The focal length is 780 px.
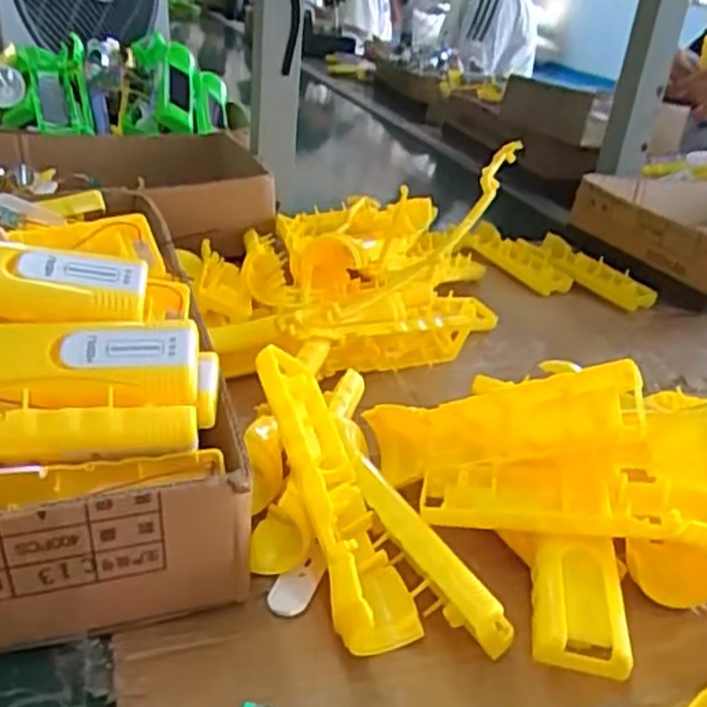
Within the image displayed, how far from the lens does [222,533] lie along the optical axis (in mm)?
341

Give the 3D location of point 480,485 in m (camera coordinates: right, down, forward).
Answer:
(0.067, 0.070, 0.404)

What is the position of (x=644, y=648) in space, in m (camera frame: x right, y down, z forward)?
(0.140, 0.142, 0.364)

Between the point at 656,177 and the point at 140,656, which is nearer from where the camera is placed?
the point at 140,656

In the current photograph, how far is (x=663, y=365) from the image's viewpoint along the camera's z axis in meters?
0.67

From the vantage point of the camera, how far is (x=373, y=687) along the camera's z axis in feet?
1.09

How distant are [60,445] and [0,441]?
0.02 metres

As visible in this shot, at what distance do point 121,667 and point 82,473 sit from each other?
0.09 m

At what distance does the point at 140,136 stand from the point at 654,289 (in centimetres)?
57.4

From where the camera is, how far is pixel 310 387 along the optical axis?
1.337 feet

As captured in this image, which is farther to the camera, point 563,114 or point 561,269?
point 563,114

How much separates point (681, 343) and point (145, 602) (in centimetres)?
55.7

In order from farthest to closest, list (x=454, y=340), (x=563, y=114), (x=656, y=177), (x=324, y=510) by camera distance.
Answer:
1. (x=563, y=114)
2. (x=656, y=177)
3. (x=454, y=340)
4. (x=324, y=510)

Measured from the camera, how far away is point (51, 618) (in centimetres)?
33.1

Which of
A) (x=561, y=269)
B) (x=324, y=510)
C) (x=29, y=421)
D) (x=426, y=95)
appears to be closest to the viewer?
(x=29, y=421)

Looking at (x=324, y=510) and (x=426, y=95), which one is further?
(x=426, y=95)

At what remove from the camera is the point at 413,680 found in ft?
1.12

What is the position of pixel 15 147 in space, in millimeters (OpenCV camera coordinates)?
(-337, -204, 795)

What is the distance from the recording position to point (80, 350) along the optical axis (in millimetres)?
350

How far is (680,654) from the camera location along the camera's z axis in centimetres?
36.9

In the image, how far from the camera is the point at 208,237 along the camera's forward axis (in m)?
0.71

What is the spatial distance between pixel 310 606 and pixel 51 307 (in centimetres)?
18.6

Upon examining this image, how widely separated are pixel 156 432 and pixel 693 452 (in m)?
0.25
